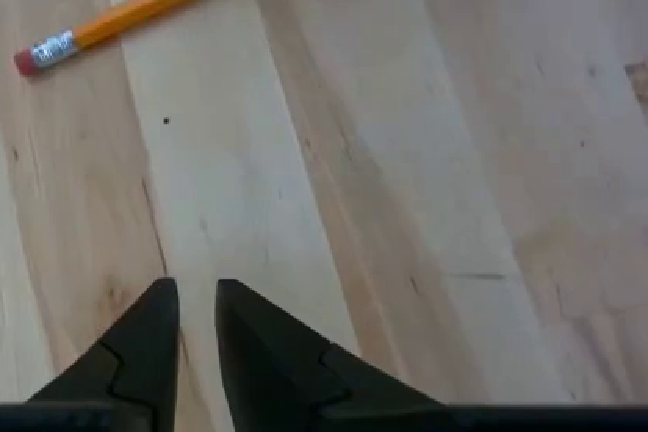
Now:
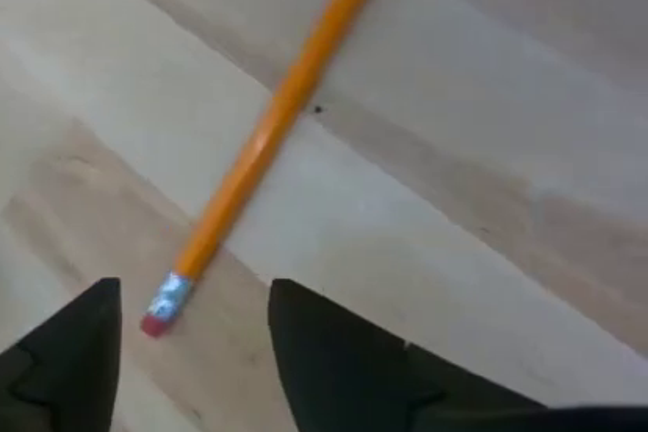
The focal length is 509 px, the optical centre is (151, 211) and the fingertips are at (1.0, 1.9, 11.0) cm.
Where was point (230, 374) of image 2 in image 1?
[60, 136]
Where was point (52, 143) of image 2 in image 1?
out of view
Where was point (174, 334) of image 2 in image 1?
[39, 82]
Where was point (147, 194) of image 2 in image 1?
out of view
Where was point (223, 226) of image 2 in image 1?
[129, 20]
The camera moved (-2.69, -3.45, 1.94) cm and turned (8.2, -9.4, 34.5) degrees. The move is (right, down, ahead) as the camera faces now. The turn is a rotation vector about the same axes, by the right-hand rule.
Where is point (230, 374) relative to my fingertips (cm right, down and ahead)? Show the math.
Match in image 1: (60, 136)
Lens distortion: small
With the camera's turn undone = (60, 136) rotated by (-8.2, 9.4, -34.5) degrees = (135, 245)
Parallax in y = 245 - 374 = -129 px
Pixels from centre = 245 - 211 = 34 px
Depth = (focal length × move down - pixels from centre × move ahead) / parallax = (509 × (-3.45) - 34 × 1.94) / (-129) = (-1756.05 - 65.96) / (-129) = -1822.01 / (-129) = 14.1 cm
Right of the camera = (x - centre x) × depth / focal length = (230 - 151) × 14.1 / 509 = 2.2 cm
Down from the camera = (y - centre y) × depth / focal length = (374 - 211) × 14.1 / 509 = 4.5 cm
From the fingertips = (right, down, depth) - fingertips = (2.2, 4.5, 14.1) - (1.0, 1.9, 11.0) = (1.2, 2.6, 3.1) cm
Between the fingers? no
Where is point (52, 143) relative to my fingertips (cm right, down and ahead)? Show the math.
Match in image 1: out of view, so can't triangulate
Depth by eye ≈ 17.4 cm
Right of the camera = (x - centre x) × depth / focal length = (52 - 151) × 17.4 / 509 = -3.4 cm
Down from the camera = (y - centre y) × depth / focal length = (143 - 211) × 17.4 / 509 = -2.3 cm
From the fingertips = (right, down, depth) - fingertips = (-3.4, -2.3, 17.4) - (1.0, 1.9, 11.0) = (-4.4, -4.2, 6.4) cm
Between the fingers? no
